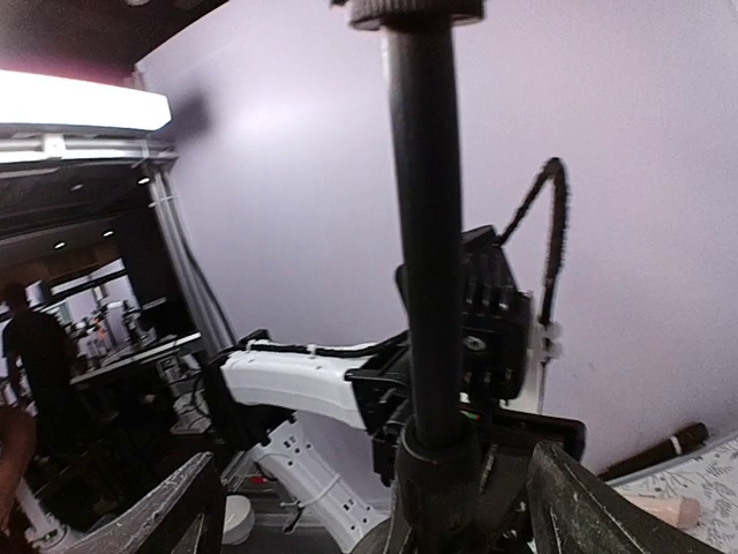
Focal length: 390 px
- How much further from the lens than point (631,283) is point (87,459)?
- 1526 millimeters
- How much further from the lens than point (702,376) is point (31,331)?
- 1437 millimeters
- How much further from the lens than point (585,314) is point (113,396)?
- 1850 millimeters
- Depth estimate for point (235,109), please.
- 551 millimeters
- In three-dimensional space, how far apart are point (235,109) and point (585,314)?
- 614 millimeters
